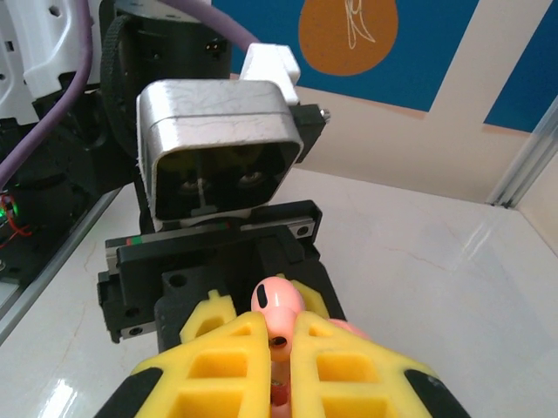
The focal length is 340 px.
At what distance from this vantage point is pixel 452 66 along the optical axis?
58.0cm

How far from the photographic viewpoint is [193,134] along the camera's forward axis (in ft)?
0.267

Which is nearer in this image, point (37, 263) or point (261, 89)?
point (261, 89)

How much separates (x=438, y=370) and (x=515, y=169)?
1.682 feet

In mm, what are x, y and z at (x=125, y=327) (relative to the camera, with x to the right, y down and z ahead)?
(-67, 52, 150)

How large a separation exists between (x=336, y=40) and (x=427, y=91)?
189mm

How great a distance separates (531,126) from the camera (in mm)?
636

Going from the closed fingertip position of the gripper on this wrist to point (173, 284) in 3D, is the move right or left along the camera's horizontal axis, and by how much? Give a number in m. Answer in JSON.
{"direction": "left", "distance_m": 0.037}

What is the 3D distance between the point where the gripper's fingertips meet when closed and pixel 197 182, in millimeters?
49

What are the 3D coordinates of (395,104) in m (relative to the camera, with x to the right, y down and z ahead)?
(0.216, -0.192, 0.625)

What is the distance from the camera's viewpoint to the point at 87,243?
1.334 ft

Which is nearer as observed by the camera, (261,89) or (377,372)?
(377,372)

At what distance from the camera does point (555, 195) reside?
617mm

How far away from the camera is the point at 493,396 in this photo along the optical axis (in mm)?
344

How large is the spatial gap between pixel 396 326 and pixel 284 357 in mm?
350

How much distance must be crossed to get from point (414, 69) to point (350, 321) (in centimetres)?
44.6

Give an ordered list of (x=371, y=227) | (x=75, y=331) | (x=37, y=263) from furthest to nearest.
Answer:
(x=371, y=227), (x=37, y=263), (x=75, y=331)

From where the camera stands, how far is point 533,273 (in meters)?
0.514

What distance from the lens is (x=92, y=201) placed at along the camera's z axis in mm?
460

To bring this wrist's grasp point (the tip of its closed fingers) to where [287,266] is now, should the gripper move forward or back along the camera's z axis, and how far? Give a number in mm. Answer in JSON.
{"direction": "forward", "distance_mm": 38}

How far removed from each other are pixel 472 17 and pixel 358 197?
332 millimetres

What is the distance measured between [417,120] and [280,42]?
291 mm

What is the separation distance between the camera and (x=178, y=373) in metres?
0.062

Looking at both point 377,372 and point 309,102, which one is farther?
point 309,102

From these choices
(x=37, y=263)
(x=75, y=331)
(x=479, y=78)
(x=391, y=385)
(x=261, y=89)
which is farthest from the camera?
(x=479, y=78)

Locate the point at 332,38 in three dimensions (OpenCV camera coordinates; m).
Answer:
(0.091, -0.282, 0.563)

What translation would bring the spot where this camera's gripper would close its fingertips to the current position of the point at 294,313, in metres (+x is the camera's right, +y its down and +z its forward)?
(0.003, -0.007, -0.008)
